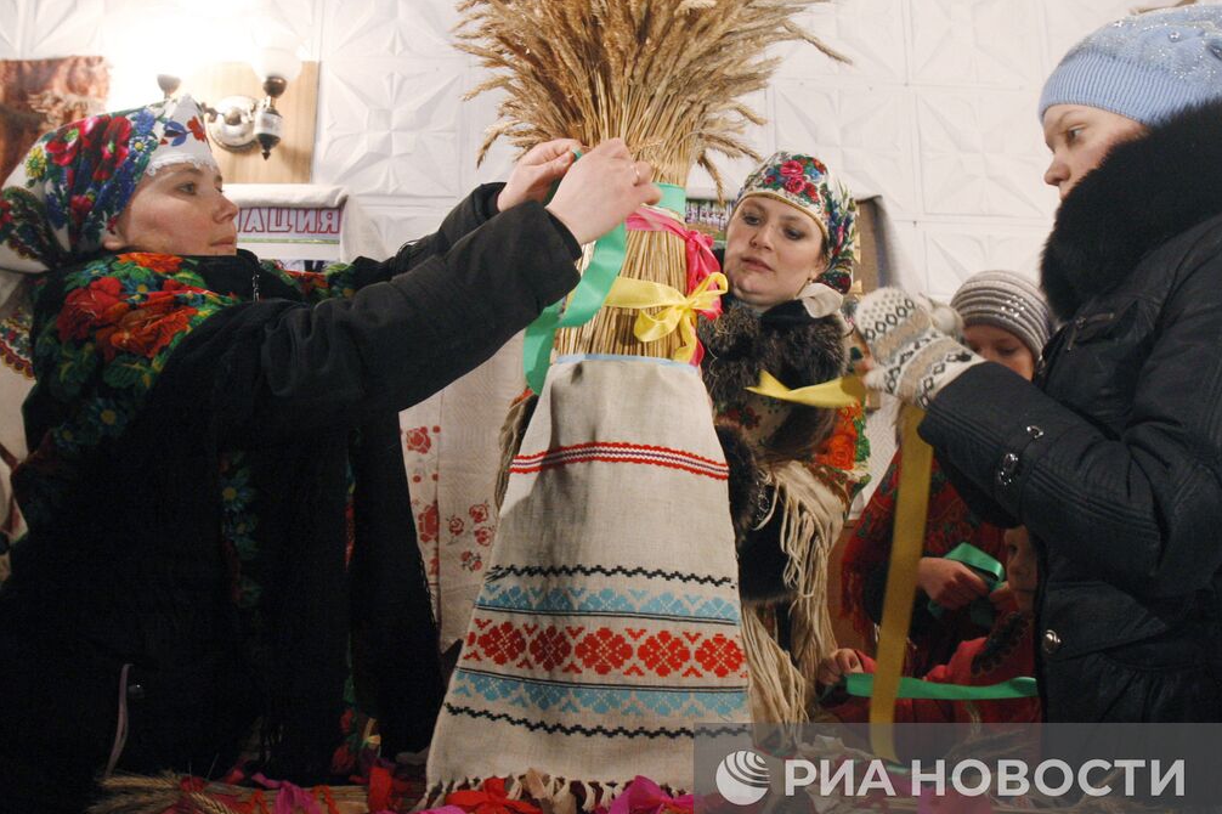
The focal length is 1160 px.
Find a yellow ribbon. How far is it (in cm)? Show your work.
Pixel: (901, 575)
Endpoints: (877, 755), (918, 408)
Size in the image = √((918 - 877)² + (755 - 408)²) = 349 px
Actual size ≈ 37.6 cm
Distance from the camera = focal length × actual size / size in the image = 1160 × 37.6 / 349 = 125.0 cm
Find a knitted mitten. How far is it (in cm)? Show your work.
Pixel: (909, 346)
Endpoints: (864, 298), (943, 388)
Size in the image = √((943 - 864)² + (388 - 298)²) = 120 px
Actual size ≈ 11.8 cm
Distance from the camera = focal length × actual size / size in the image = 1160 × 11.8 / 120 = 114.1 cm
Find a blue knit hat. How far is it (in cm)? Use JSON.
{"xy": [1182, 60], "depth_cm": 126.4}
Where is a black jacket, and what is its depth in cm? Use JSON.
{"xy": [171, 558], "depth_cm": 118.2}
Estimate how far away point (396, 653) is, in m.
1.385
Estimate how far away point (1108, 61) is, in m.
1.291
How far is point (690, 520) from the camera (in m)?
1.186
